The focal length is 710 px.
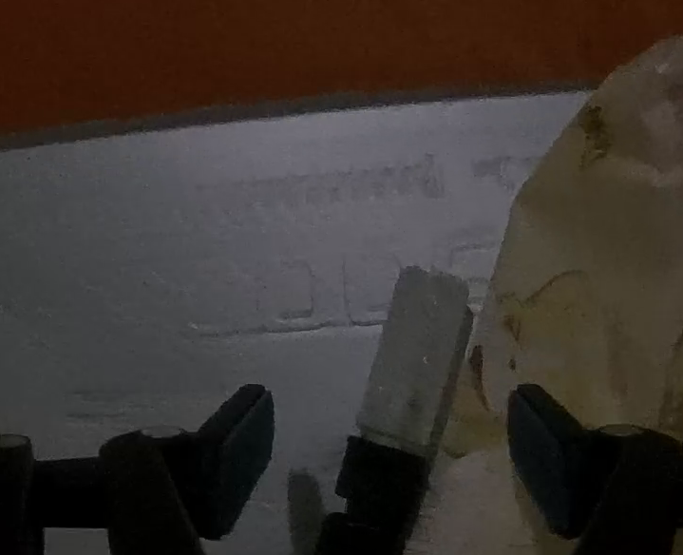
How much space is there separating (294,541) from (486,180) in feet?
0.38

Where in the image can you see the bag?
[678, 277]

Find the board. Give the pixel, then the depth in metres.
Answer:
(61, 314), 0.207 metres

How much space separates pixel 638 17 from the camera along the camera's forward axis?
0.728 feet

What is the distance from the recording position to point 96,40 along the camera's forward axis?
251mm

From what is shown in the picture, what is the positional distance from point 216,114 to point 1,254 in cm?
8.5

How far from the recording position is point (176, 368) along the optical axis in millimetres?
197

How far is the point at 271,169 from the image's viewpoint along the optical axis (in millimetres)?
207

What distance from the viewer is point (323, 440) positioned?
0.19 meters

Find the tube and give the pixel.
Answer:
[408, 381]

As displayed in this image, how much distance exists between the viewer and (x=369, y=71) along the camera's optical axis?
22.9 centimetres

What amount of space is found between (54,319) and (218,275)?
0.183 feet

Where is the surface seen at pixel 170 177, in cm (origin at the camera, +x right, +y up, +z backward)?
(-5.3, 3.0, -21.1)

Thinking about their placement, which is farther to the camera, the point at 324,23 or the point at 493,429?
the point at 324,23

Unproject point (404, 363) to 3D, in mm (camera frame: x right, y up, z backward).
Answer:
(17, -23, -188)

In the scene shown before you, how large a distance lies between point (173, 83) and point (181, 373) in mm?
106

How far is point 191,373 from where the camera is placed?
19.6 centimetres

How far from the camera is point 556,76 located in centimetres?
21.7
